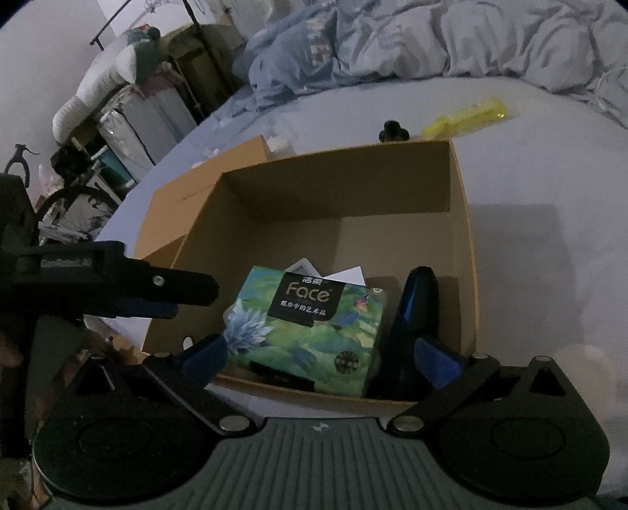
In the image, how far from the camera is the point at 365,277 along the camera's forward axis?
0.323 metres

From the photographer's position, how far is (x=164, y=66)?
93.6 cm

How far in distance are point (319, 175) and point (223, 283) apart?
0.177 metres

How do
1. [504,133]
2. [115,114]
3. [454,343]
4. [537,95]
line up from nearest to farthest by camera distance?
[454,343] < [504,133] < [537,95] < [115,114]

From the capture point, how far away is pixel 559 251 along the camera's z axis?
10.14 inches

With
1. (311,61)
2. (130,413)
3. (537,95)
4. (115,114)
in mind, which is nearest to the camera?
(130,413)

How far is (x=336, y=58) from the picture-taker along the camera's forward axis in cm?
71.7

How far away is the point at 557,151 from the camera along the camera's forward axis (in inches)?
13.63

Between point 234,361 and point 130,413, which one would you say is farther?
point 234,361

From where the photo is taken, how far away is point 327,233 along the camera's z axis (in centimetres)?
37.9

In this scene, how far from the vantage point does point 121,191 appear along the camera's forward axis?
4.423 ft

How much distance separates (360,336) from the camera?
214 millimetres

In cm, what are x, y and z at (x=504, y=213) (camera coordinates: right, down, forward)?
(23.0, -7.2, 31.5)

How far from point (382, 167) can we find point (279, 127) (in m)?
0.469

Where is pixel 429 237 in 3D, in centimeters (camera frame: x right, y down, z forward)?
(12.5, -3.7, 32.4)

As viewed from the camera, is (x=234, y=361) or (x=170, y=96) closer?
(x=234, y=361)

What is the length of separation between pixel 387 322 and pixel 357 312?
2.85 inches

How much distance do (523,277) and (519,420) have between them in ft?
0.891

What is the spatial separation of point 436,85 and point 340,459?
0.788 metres

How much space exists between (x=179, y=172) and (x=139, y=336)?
505 mm

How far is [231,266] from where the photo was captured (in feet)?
1.213

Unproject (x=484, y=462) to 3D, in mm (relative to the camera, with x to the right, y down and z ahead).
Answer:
(30, 36, 40)

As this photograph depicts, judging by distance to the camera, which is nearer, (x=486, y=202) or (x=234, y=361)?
(x=234, y=361)
